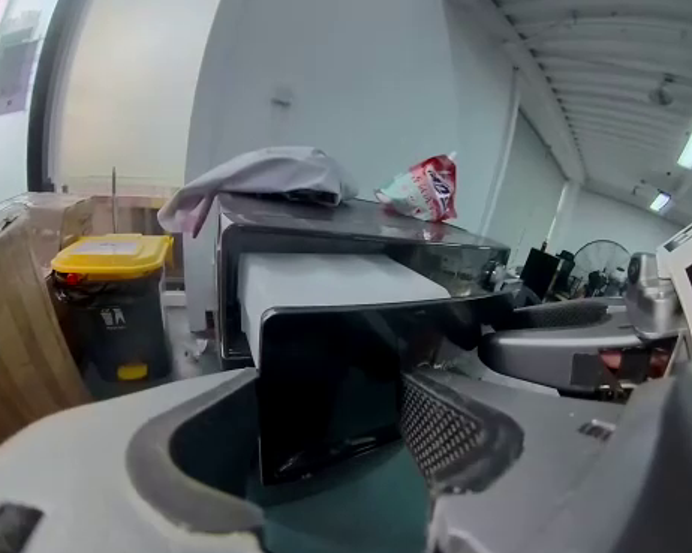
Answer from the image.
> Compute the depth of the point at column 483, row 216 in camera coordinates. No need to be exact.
Somewhere near 1.94 meters.
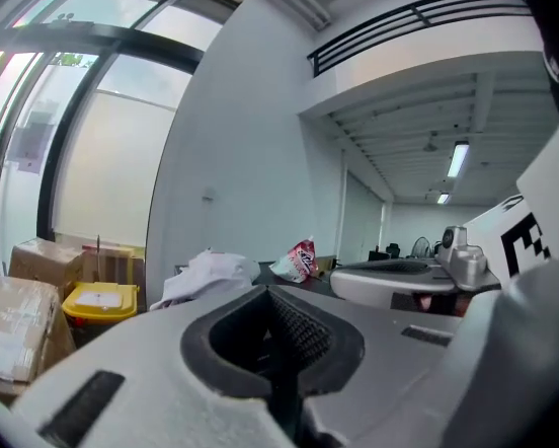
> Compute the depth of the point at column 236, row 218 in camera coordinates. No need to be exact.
Somewhere near 1.17 meters.
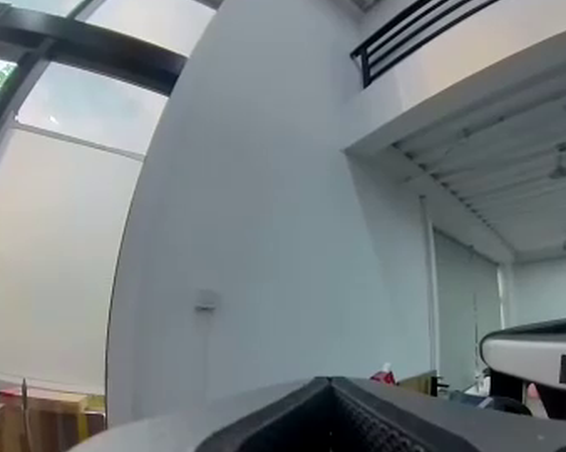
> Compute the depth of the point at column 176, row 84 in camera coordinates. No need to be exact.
Somewhere near 1.21 meters.
